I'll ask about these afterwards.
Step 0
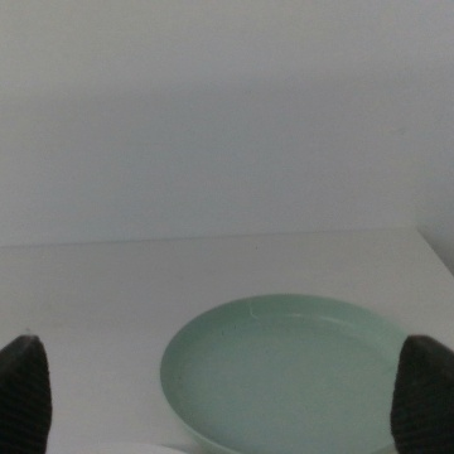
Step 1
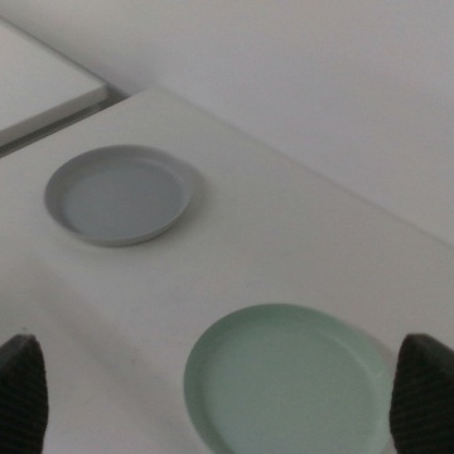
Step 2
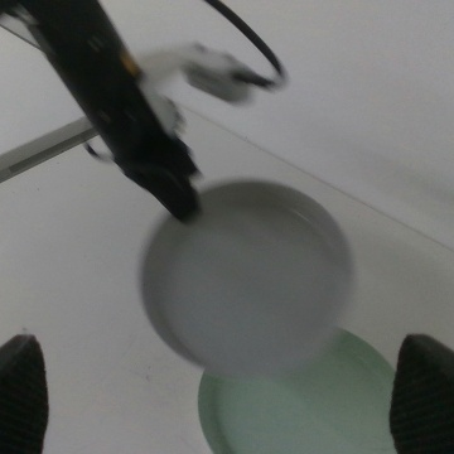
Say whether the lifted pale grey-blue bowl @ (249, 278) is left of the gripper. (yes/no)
No

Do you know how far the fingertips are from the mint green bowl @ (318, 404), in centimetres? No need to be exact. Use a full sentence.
The distance separating the mint green bowl @ (318, 404) from the fingertips is 43cm.

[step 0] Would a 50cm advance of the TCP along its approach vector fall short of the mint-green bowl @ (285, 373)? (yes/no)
No

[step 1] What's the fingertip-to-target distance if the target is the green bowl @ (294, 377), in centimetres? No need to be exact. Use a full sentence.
From the fingertips, the distance to the green bowl @ (294, 377) comes to 44cm.

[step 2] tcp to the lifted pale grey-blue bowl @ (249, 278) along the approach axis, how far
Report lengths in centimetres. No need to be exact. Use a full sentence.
The remaining forward travel before the fingers are even with the lifted pale grey-blue bowl @ (249, 278) is 30cm.

